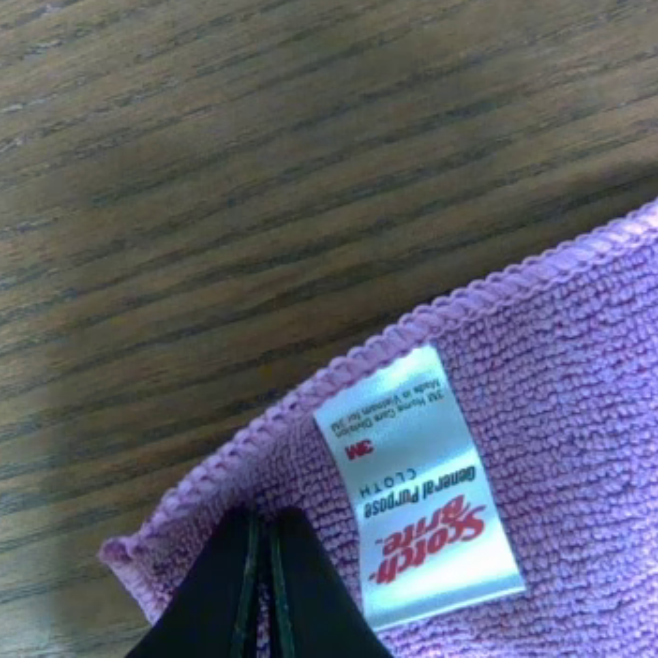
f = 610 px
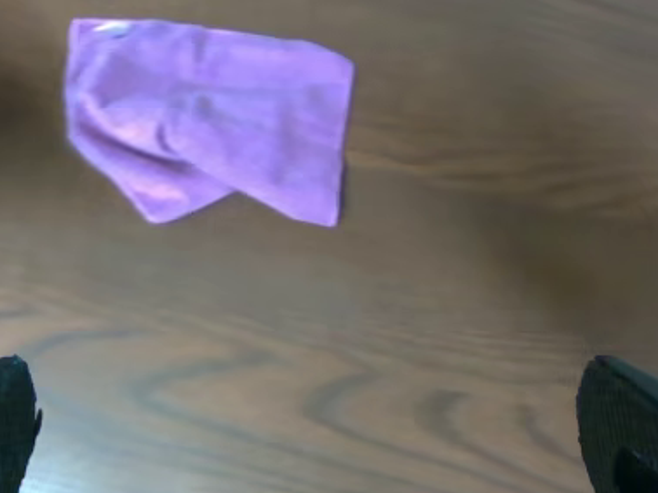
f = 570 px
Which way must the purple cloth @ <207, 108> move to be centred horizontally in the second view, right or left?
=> Right.
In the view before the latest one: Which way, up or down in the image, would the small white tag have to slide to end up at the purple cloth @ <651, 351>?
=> Up.
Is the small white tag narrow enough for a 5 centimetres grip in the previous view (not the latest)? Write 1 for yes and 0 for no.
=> 1
